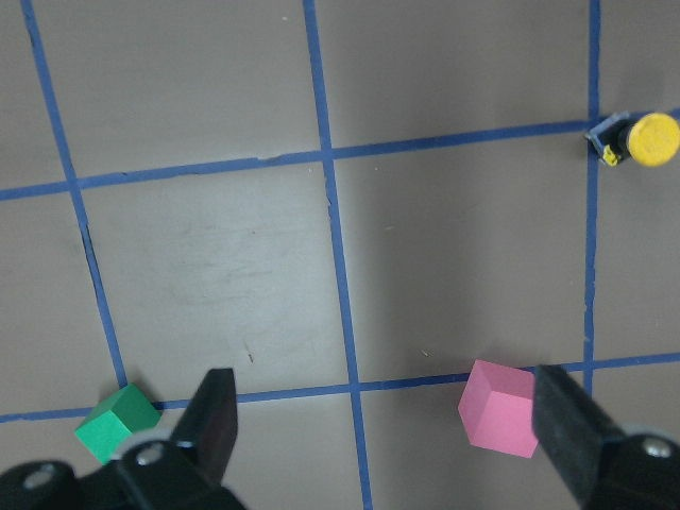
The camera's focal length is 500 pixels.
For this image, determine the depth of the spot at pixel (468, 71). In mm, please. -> 429 mm
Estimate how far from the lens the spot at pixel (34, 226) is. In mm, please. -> 470 mm
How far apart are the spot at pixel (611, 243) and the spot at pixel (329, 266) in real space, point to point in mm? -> 267 mm
